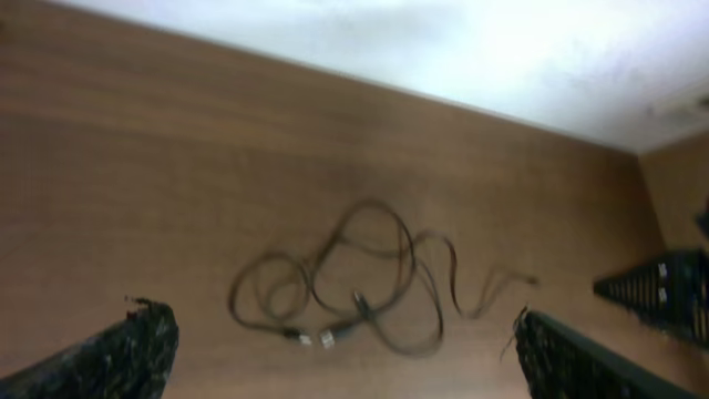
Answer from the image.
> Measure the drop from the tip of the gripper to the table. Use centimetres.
34.5 centimetres
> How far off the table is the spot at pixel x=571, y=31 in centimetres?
21.1 centimetres
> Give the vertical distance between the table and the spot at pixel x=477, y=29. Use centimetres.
16.1 centimetres
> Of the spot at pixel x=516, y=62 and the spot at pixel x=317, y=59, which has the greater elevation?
the spot at pixel x=516, y=62
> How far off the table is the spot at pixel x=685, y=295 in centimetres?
29.0 centimetres
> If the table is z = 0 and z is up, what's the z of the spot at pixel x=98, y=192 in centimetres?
0.0 centimetres
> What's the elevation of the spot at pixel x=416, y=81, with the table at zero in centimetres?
2.8 centimetres
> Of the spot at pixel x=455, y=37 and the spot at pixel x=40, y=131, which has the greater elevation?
the spot at pixel x=455, y=37
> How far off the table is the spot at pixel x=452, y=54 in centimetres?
10.6 centimetres
